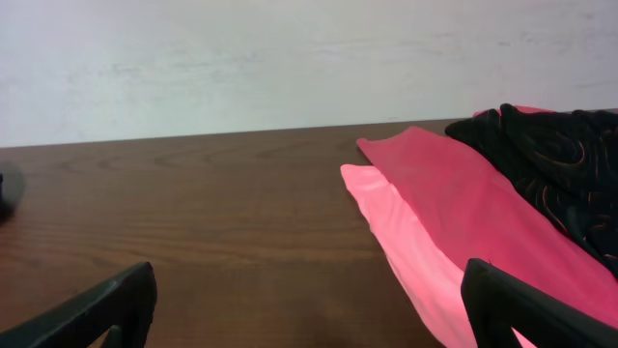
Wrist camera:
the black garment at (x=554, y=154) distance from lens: 40.5 cm
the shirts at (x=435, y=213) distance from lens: 35.2 cm
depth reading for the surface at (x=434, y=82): 55.0 cm
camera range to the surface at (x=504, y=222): 31.5 cm
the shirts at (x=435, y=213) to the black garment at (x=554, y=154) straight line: 19.9 cm
